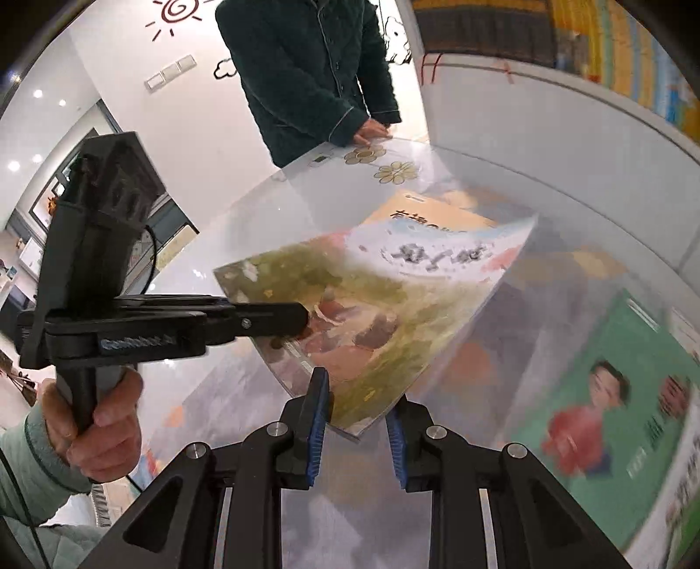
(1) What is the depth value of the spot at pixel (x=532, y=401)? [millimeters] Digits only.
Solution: 186
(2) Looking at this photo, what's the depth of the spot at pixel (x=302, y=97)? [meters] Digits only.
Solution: 0.428
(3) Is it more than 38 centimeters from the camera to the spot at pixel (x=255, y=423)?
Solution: no
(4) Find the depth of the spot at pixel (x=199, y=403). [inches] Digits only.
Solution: 10.9
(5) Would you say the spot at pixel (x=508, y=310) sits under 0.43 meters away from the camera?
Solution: yes
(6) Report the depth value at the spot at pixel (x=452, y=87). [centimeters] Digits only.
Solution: 30.2
